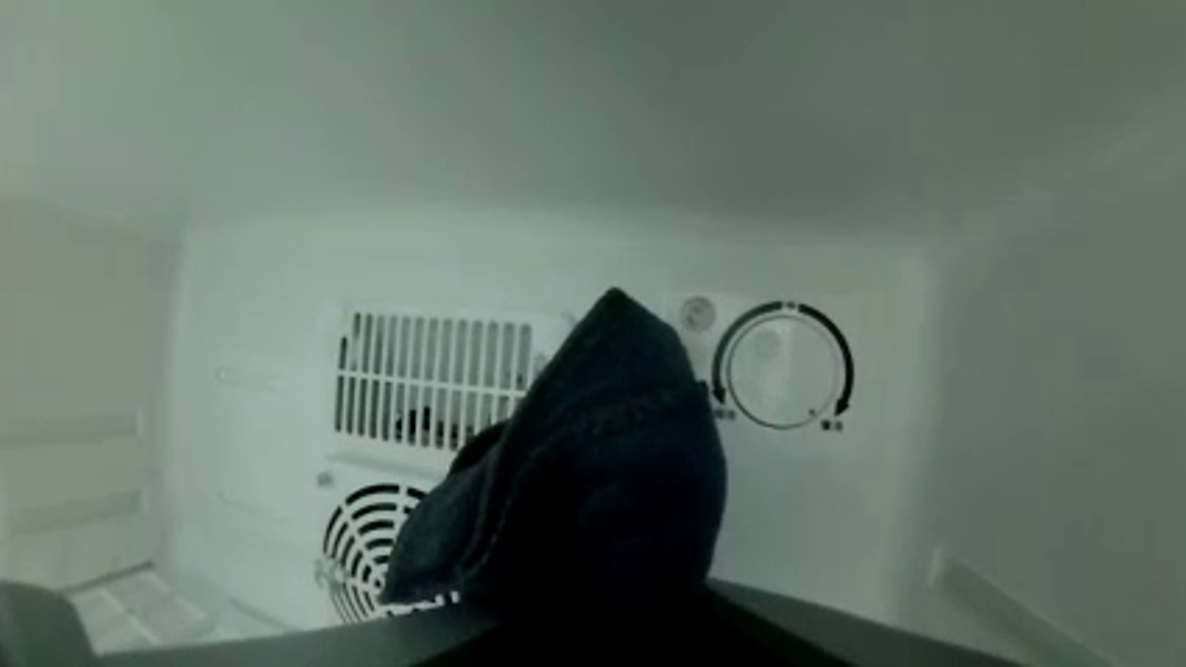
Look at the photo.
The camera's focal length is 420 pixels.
Does the dial at (782,366) surpass 0.03 meters in width? (Y/N)
Y
How far back from the lens is the dial at (782,366) (m)?
0.126
